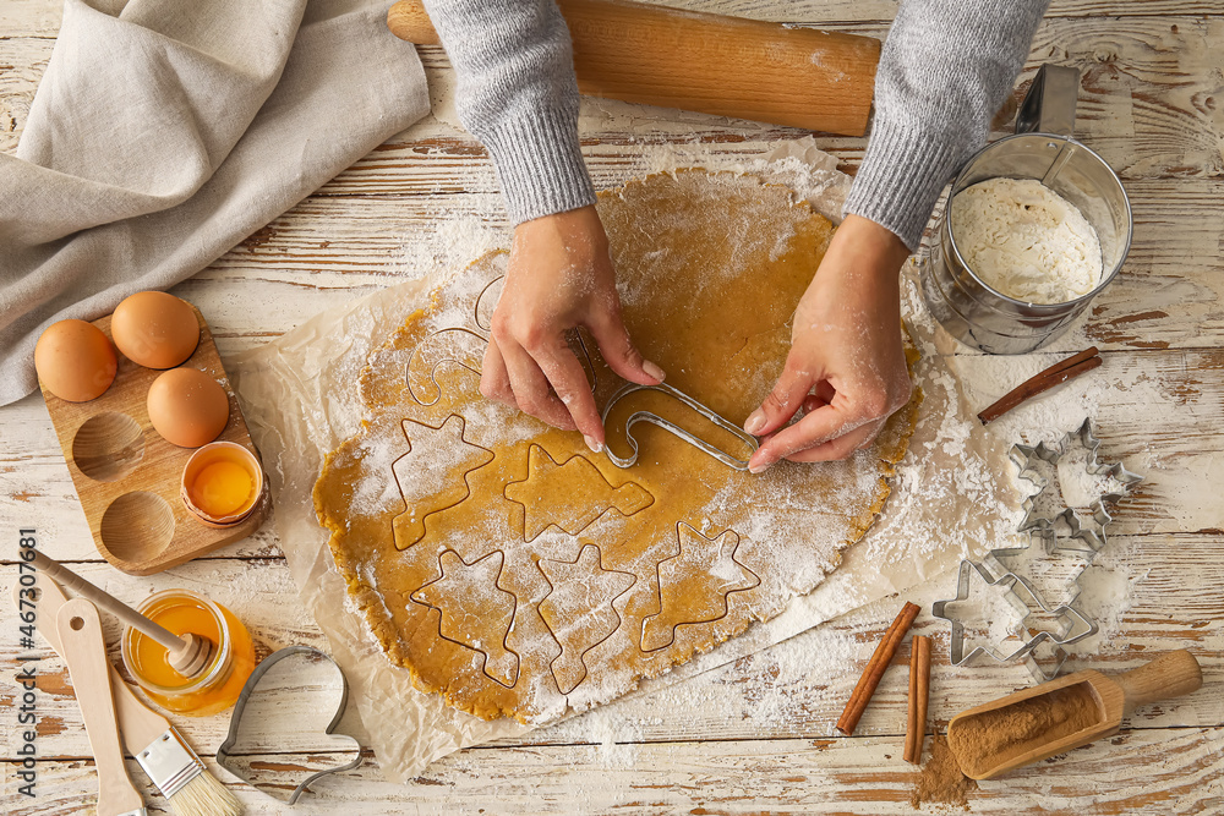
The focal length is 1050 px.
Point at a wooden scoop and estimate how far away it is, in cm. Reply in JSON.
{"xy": [1063, 713], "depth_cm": 58.9}
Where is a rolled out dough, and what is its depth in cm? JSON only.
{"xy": [559, 514], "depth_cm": 61.7}
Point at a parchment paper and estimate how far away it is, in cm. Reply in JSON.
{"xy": [326, 415], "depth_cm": 63.3}
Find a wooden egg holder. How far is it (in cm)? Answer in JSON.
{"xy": [142, 467], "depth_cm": 61.5}
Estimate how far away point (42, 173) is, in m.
0.618
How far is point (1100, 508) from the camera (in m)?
0.617
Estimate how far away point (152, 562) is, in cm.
60.4
